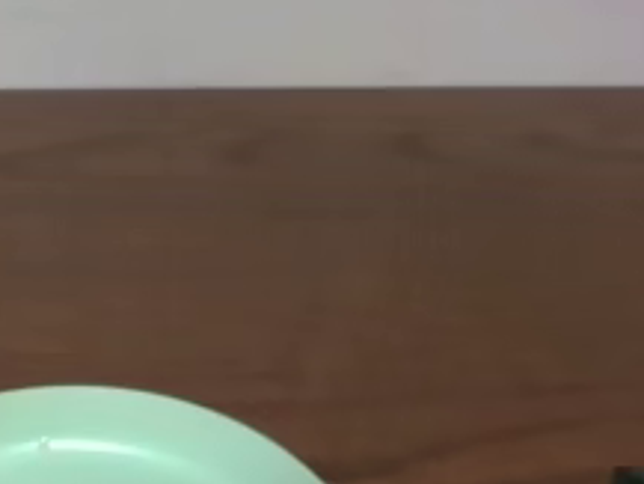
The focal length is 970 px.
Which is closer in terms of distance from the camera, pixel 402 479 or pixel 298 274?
pixel 402 479

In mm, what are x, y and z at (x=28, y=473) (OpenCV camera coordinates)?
(-97, 77, 309)

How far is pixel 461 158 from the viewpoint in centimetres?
55.7

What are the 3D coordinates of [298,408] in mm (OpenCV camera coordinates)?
(-10, 62, 372)

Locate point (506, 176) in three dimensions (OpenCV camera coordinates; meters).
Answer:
(0.093, -0.035, 0.542)

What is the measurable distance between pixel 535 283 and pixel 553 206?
0.07 m

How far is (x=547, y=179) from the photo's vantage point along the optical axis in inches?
21.34

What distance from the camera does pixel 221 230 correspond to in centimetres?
47.8

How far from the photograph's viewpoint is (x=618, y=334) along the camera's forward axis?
43.0 cm

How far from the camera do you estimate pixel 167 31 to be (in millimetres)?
599

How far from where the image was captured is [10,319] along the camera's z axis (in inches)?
15.78

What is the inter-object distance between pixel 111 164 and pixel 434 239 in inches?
6.96

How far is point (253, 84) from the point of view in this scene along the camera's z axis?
0.62 metres

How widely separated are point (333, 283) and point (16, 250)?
14.9 cm

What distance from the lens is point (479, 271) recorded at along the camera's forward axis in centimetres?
46.1

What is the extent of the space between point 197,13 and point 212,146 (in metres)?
0.10

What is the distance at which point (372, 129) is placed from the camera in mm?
584

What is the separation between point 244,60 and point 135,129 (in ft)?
0.30

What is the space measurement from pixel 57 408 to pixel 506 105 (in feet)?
1.27
